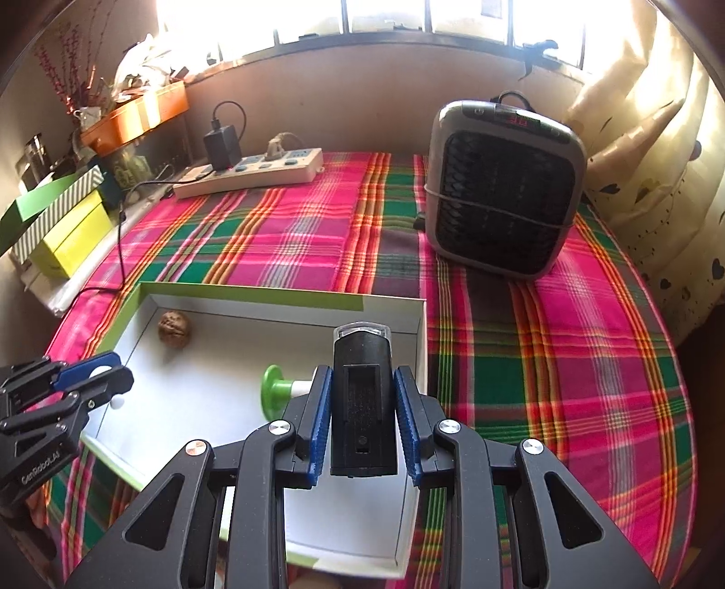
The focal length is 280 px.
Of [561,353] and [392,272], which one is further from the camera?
[392,272]

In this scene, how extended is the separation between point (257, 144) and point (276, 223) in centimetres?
34.1

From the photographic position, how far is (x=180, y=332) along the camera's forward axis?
174mm

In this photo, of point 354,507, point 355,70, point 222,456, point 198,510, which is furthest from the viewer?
point 355,70

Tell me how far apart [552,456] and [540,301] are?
6.81 inches

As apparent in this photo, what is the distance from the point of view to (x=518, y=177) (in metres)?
0.147

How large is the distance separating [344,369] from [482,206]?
0.144 meters

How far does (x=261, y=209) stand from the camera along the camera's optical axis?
310mm

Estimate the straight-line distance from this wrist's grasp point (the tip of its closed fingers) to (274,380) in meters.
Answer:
0.049

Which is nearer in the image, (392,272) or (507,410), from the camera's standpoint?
(507,410)

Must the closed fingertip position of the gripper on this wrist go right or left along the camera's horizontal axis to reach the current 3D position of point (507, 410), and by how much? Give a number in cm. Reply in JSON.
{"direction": "right", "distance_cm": 8.9}

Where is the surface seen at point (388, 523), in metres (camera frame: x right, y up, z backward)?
(0.014, -0.112, -0.109)

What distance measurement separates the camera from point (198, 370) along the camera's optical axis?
17.2 centimetres

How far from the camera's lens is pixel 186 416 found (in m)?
0.150

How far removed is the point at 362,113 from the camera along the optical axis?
0.409m

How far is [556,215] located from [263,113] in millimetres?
534

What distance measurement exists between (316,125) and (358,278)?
1.285ft

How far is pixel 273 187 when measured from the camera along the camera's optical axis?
13.61 inches

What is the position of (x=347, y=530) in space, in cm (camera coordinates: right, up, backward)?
(-0.7, -11.6, -10.8)

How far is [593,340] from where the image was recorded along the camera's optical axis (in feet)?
0.546

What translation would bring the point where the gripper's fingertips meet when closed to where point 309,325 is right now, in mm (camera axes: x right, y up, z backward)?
(-36, 22, -58)

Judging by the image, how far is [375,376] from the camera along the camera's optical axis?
0.354 feet

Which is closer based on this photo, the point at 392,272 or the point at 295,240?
the point at 392,272

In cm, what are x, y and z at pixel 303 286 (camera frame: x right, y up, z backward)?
(-4.5, 1.4, -21.7)

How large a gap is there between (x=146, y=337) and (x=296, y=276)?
150 millimetres

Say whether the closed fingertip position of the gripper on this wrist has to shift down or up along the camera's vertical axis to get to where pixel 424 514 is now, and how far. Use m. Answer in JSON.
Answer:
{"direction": "down", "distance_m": 0.074}

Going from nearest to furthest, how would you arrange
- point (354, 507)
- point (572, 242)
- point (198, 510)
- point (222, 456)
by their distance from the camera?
point (198, 510), point (222, 456), point (354, 507), point (572, 242)
